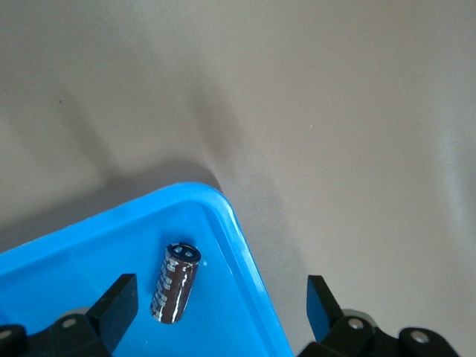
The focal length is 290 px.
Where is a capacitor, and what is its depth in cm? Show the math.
Location: (175, 282)
Endpoints: (163, 323), (186, 244)
Apparent size = √((186 - 163)² + (323 - 244)²) = 82 px
True size ≈ 6.6 cm
Distance = focal length · true size / apparent size = 290 · 6.6 / 82 = 23.3 cm
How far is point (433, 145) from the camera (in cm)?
26.5
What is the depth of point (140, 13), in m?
0.201
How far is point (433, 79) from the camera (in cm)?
24.8
